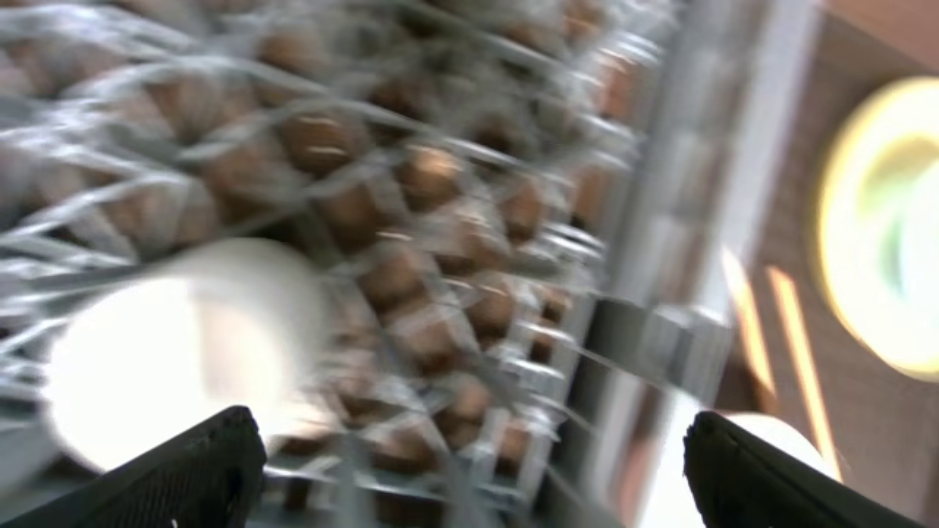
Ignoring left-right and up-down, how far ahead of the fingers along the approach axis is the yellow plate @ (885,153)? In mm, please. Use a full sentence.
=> Looking down the gripper's axis, the fingertips are behind the yellow plate @ (885,153) by 236 millimetres.
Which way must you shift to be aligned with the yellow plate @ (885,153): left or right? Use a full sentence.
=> To bring the tool in line with the yellow plate @ (885,153), nudge it right.
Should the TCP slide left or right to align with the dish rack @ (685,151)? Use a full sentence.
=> In this image, the dish rack @ (685,151) sits on the gripper's right.
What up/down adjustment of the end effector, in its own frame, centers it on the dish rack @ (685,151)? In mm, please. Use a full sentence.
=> The TCP, moving up or down in the gripper's frame to center on the dish rack @ (685,151), needs to go 24 millimetres up.
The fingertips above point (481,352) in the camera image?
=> No.
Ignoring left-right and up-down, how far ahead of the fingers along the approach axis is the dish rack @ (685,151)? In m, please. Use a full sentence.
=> In the gripper's forward direction, the gap from the tips to the dish rack @ (685,151) measures 0.14 metres.
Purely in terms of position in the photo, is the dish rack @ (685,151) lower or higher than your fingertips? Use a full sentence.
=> The dish rack @ (685,151) is higher in the photo.
